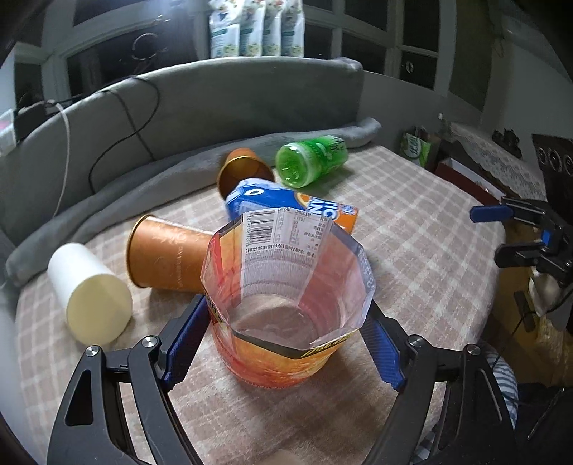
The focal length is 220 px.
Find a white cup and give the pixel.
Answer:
[90, 289]

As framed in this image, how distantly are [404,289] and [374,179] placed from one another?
0.222m

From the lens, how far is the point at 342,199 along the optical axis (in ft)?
1.005

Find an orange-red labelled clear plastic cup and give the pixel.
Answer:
(283, 343)

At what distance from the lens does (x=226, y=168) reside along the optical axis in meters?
0.249

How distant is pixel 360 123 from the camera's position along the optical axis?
18.16 inches

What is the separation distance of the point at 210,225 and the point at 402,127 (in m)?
0.733

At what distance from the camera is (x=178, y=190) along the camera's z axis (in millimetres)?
295

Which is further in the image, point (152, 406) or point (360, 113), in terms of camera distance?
point (360, 113)

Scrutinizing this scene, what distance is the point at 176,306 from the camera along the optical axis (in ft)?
0.601

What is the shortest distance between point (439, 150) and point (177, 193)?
37.63 inches

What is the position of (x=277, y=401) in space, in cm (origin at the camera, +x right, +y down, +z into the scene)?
(-0.4, 11.8, 12.7)

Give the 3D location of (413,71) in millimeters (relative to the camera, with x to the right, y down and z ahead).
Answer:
(1176, -1493, 1281)

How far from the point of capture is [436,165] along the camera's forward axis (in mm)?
689

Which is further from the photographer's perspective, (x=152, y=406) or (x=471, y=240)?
(x=471, y=240)

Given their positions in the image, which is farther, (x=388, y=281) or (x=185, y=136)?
(x=185, y=136)

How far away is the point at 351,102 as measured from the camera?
17.47 inches

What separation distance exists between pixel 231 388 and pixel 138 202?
27.0 cm

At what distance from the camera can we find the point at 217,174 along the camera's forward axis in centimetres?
31.5
